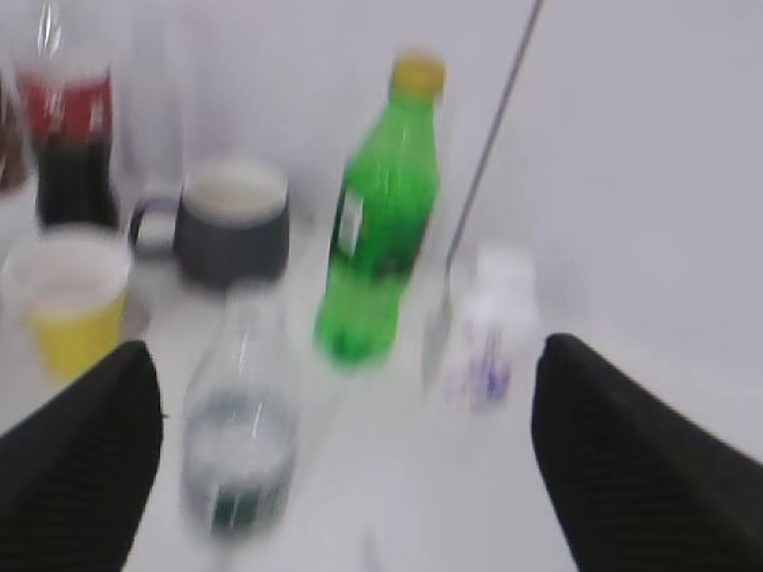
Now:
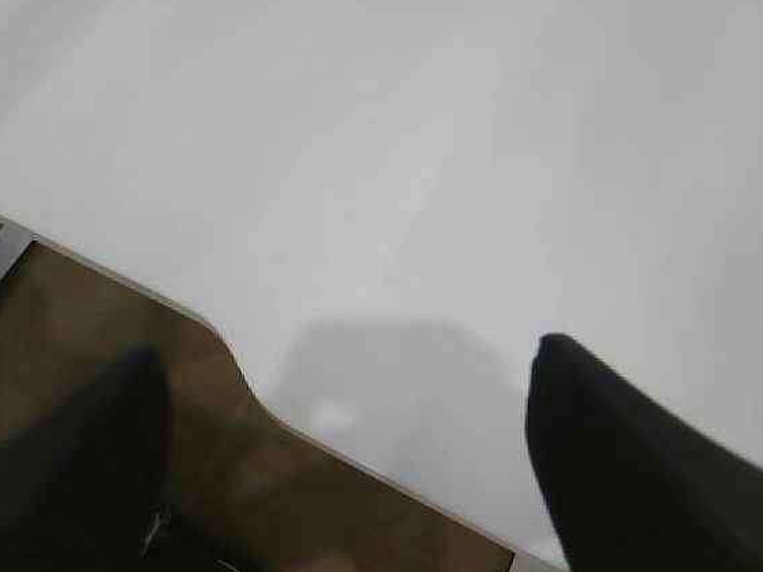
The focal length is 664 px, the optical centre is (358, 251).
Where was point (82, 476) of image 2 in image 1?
on the gripper
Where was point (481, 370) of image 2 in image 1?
out of view
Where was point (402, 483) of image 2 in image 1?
out of view
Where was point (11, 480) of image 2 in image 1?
on the gripper
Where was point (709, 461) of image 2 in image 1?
on the gripper
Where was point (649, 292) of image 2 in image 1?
out of view
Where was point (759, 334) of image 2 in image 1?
out of view
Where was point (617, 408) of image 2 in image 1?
on the gripper
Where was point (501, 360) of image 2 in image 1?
out of view
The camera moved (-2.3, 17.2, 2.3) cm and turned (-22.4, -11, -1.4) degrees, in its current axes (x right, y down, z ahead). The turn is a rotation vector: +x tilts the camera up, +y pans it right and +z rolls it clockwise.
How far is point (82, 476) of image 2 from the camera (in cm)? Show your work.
In image 1: it moves with the camera, so can't triangulate
Depth ≈ 8.6 cm
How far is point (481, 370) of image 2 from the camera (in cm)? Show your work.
In image 1: out of view, so can't triangulate
Depth ≈ 26.8 cm
